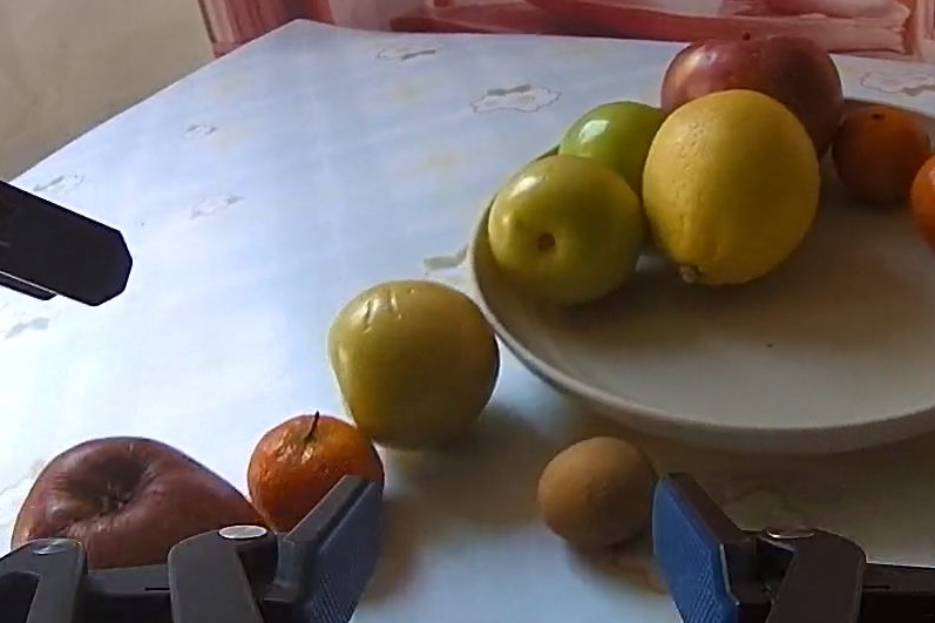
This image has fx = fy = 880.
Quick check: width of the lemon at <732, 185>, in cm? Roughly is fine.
6 cm.
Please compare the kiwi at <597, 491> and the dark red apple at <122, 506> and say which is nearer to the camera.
The dark red apple.
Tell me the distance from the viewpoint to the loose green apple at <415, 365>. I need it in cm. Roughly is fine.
23 cm.
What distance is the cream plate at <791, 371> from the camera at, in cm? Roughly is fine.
24 cm.
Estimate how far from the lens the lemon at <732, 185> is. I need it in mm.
253 mm.
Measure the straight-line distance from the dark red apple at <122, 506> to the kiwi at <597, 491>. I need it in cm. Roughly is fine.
11 cm.
